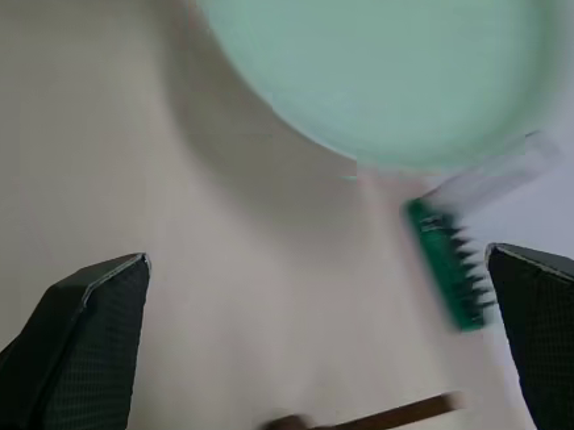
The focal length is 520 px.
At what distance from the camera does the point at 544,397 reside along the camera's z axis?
0.268ft

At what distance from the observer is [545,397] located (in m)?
0.082

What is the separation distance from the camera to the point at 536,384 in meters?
0.084

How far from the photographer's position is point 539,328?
8.4 centimetres

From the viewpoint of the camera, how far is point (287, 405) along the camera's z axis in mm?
279

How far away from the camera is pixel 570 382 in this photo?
0.246 feet

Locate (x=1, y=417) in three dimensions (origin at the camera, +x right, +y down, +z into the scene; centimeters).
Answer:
(-3.2, 2.3, 5.5)

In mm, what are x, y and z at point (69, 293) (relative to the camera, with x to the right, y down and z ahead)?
(-31, 11, 73)

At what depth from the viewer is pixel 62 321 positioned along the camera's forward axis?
0.067 metres

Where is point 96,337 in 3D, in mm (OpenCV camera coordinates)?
(-27, 17, 71)

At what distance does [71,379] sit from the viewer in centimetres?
6.3

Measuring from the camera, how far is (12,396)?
0.189 ft
